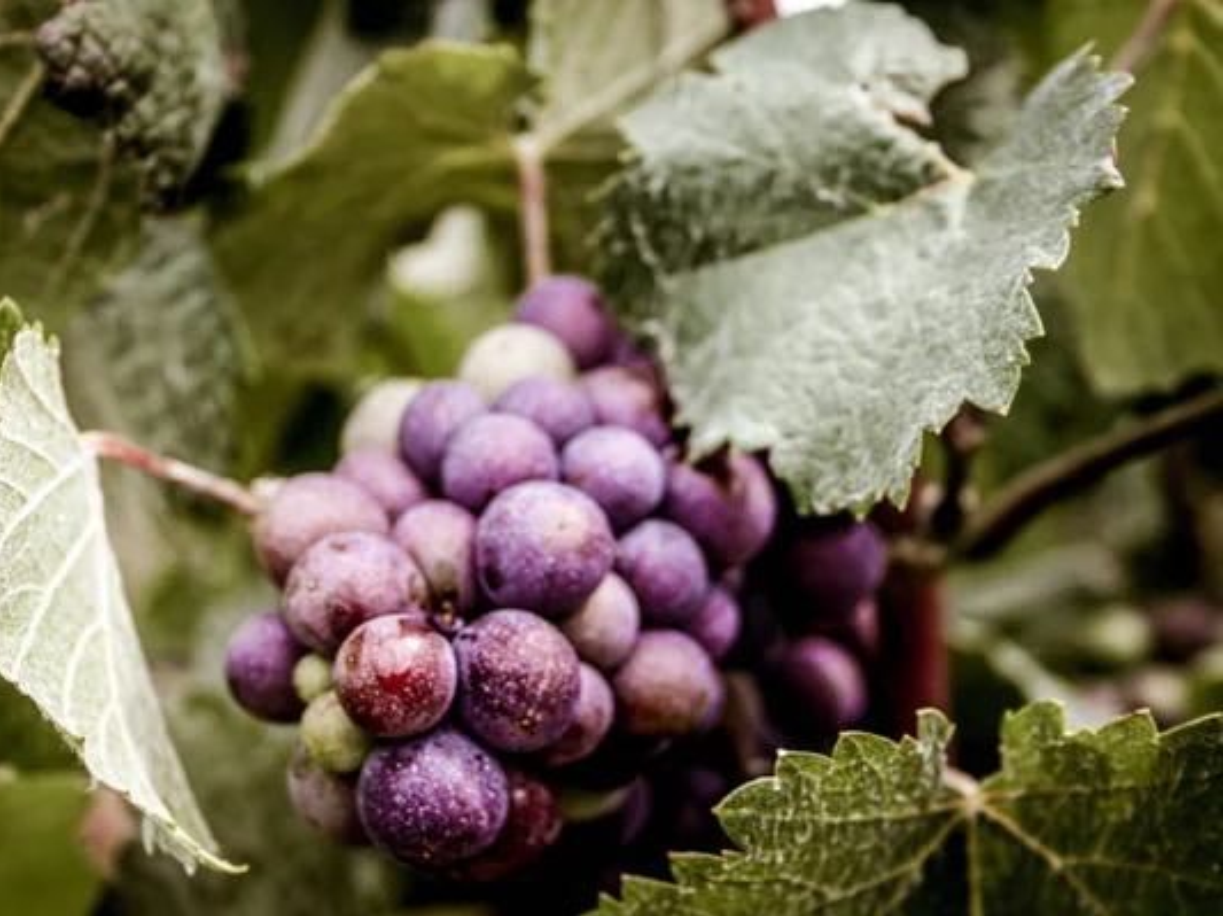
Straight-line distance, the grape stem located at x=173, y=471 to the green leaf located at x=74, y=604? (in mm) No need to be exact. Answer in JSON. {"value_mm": 31}
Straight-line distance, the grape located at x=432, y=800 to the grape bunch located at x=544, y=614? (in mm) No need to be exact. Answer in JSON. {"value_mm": 22}
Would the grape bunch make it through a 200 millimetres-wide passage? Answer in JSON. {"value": true}
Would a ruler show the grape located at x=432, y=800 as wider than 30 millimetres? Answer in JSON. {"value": false}
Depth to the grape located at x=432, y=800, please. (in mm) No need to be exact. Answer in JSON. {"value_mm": 204}
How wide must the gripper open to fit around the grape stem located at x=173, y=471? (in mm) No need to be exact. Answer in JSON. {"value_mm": 2}
